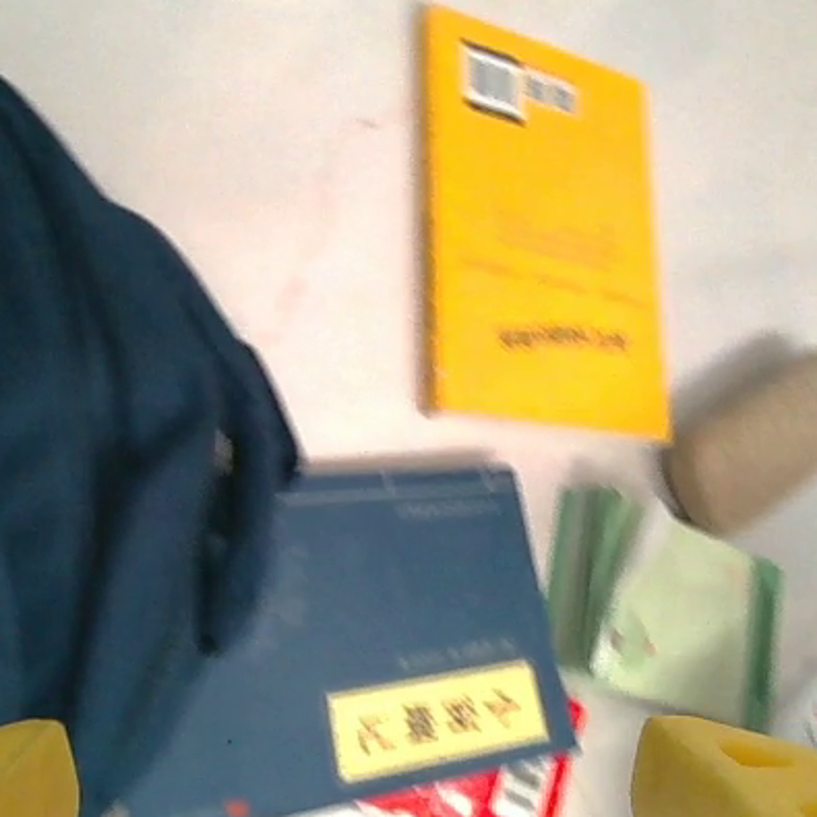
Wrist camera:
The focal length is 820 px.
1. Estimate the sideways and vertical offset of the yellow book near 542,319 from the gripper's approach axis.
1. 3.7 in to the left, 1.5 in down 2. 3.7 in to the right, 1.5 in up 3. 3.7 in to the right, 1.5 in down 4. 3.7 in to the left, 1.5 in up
3
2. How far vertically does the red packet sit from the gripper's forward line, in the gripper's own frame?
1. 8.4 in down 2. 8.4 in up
1
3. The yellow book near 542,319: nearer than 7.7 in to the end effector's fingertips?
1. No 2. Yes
1
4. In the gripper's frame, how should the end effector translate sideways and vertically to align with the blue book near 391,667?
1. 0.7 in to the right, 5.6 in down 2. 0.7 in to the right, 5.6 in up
1
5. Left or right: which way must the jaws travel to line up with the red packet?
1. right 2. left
1
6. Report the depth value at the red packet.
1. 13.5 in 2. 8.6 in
1
